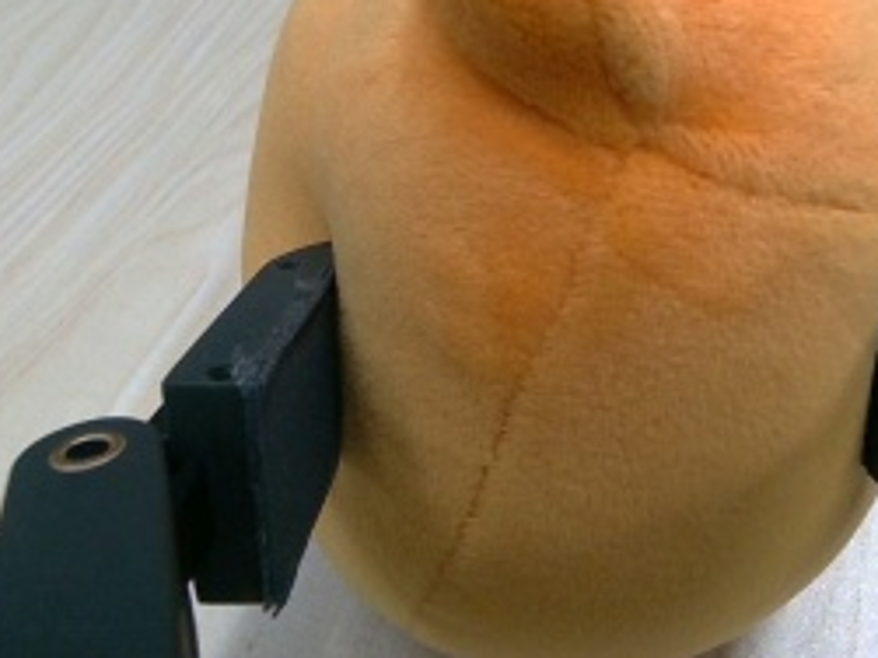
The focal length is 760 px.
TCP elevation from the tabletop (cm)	6.8
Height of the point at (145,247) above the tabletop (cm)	0.0
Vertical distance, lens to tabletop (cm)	15.5
